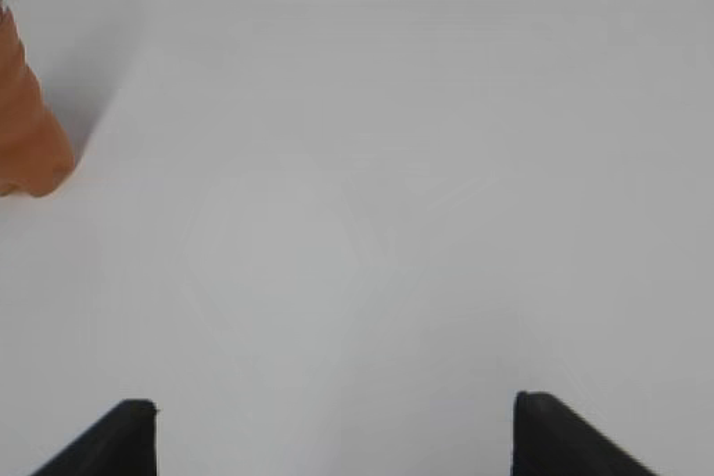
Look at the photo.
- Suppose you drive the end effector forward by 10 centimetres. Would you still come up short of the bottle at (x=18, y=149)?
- Yes
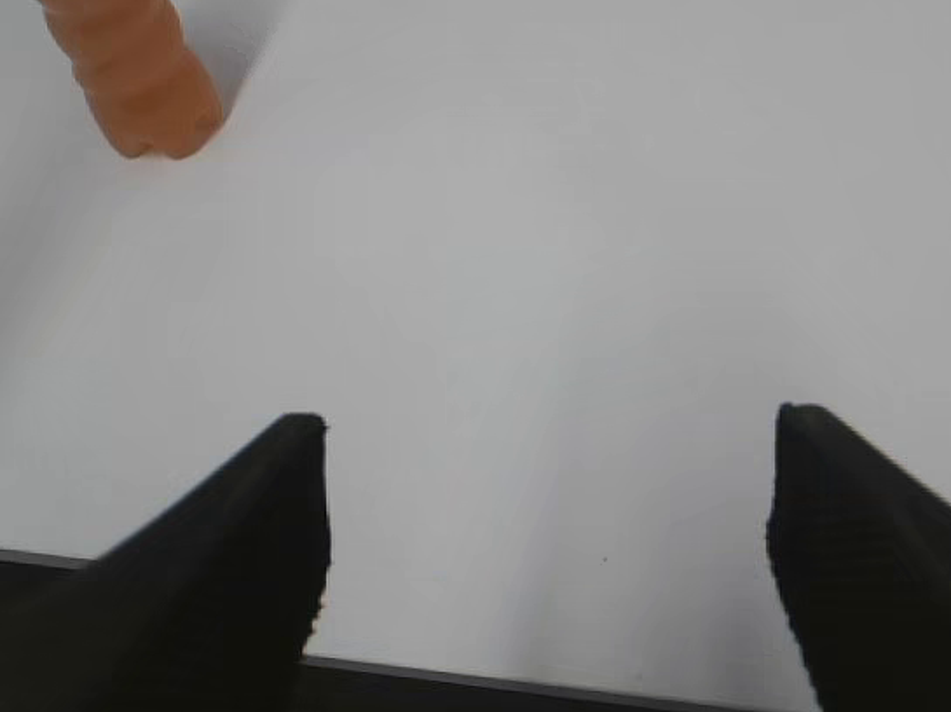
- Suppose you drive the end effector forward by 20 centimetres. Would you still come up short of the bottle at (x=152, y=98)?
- Yes
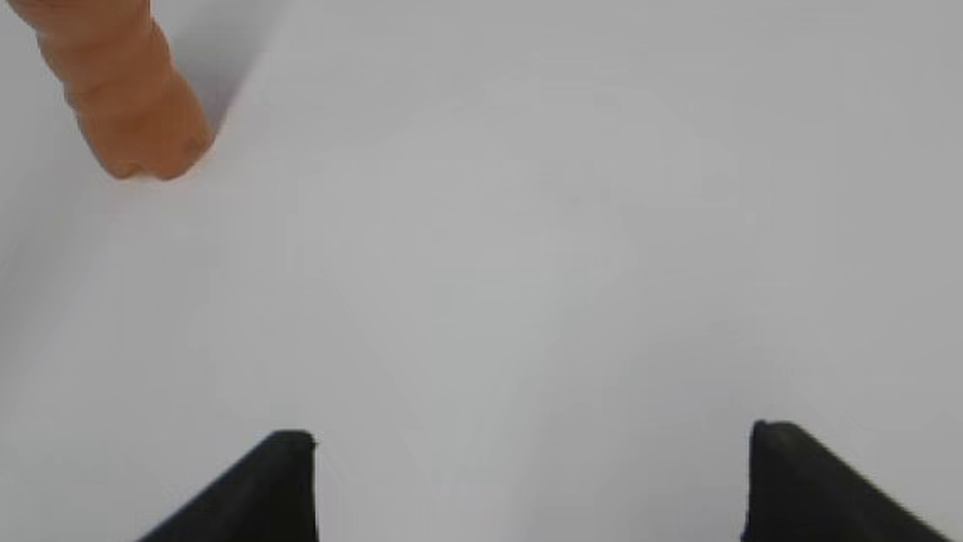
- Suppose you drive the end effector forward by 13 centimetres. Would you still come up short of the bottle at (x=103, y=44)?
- Yes
